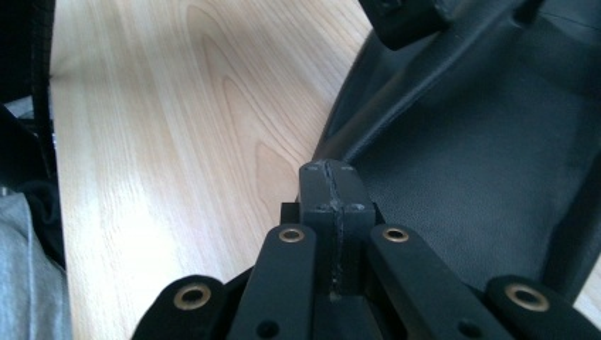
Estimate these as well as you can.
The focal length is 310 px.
Ranking the sandal at (459, 155) and the table at (176, 142) by distance from the camera, which comes out farther? Tell me briefly. -> The table, I'd say.
Camera distance of the spot at (574, 140)? Tell me briefly. -> Looks like 12.7 centimetres.
what is distance of the spot at (516, 53) to the camera
Tell me briefly. -> Maybe 16.1 centimetres.
Is the spot at (407, 179) more than 6 centimetres from where the picture was taken? True or false? -> true
